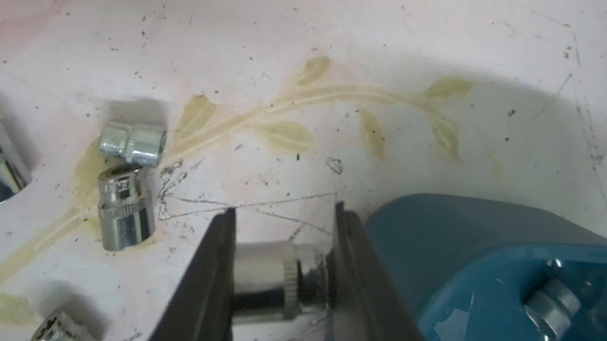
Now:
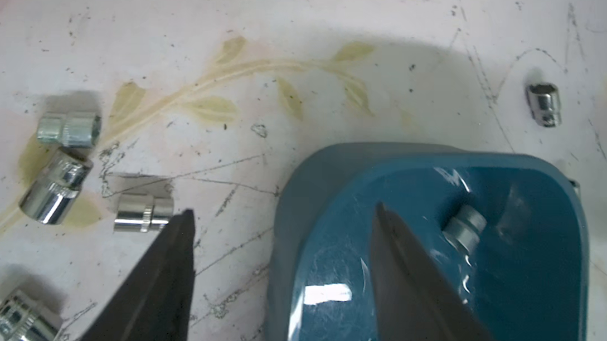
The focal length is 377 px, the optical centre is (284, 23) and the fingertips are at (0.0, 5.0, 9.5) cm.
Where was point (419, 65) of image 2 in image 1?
[520, 111]
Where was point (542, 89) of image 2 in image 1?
out of view
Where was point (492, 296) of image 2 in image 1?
out of view
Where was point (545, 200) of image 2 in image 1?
out of view
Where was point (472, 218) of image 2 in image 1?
[564, 297]
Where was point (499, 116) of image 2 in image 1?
[602, 180]
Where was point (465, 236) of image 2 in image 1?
[554, 317]
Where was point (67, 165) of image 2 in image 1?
[128, 182]
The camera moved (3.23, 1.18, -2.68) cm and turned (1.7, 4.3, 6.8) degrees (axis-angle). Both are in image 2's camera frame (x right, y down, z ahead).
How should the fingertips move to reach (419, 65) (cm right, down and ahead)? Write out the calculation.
Match in image 1: (520, 111)
Lens distortion: small
With the camera's turn undone = (520, 111) rotated by (-1.7, -4.3, -6.8) degrees = (493, 93)
Parallax in x = 493 − 419 = 74 px
Pixels from centre = 493 − 284 = 209 px
Depth = (focal length × move right − pixels from centre × move ahead) ÷ parallax = (377 × 3.23 − 209 × (-2.68)) ÷ 74 = (1217.71 − (-560.12)) ÷ 74 = 1777.83 ÷ 74 = 24.0 cm
Right of the camera ≈ 8.7 cm
Down from the camera ≈ 2.5 cm
Offset = (right, down, depth) − fingertips = (8.7, 2.5, 24.0) − (0.0, 5.0, 9.5) = (8.7, -2.5, 14.5) cm
Between the fingers? no
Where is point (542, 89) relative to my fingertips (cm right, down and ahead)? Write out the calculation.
Match in image 1: out of view, so can't triangulate
Depth ≈ 26.3 cm
Right of the camera ≈ 18.1 cm
Down from the camera ≈ 4.4 cm
Offset = (right, down, depth) − fingertips = (18.1, 4.4, 26.3) − (0.0, 5.0, 9.5) = (18.1, -0.6, 16.8) cm
Between the fingers? no
